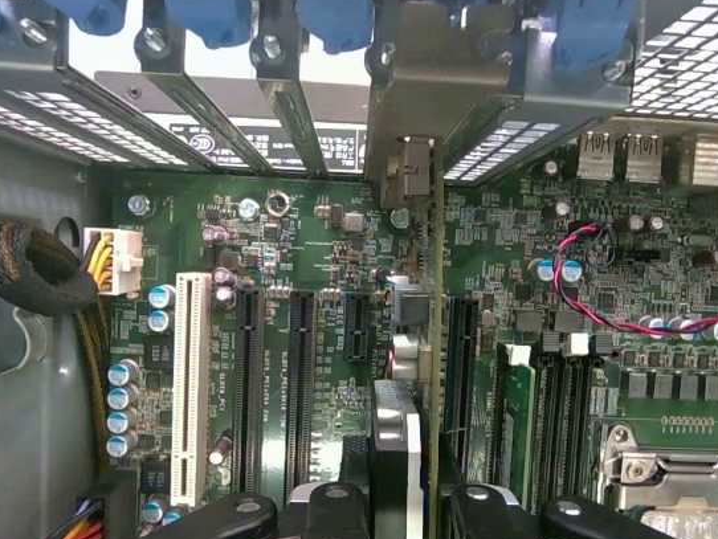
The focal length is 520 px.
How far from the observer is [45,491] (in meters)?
0.176

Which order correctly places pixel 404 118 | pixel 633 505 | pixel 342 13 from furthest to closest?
pixel 633 505
pixel 404 118
pixel 342 13

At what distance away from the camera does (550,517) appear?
0.096 metres

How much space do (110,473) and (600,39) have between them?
21.2 centimetres

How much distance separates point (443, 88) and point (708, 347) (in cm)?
17.8

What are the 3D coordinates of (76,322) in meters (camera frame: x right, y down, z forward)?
(-0.104, 0.020, 0.193)

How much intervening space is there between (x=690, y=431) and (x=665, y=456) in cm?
1.5

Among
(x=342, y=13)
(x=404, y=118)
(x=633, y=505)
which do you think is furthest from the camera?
(x=633, y=505)

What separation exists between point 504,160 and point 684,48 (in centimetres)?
5.0

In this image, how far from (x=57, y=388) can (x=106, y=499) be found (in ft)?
0.141

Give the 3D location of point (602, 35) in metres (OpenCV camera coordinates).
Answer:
(0.039, -0.037, 0.083)

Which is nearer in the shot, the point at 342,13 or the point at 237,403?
the point at 342,13

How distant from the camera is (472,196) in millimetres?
204

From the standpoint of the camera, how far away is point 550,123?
10.9cm

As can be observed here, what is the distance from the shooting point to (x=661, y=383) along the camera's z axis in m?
0.202

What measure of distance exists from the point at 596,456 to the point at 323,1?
197 millimetres

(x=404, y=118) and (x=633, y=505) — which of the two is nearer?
(x=404, y=118)

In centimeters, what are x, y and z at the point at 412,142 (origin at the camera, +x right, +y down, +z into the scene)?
(1.3, -3.0, 12.6)

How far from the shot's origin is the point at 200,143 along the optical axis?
0.158 metres

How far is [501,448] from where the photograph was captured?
198mm

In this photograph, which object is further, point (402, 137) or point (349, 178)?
point (349, 178)

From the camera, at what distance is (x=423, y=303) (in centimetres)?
14.1

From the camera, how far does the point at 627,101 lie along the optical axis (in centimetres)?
9.5
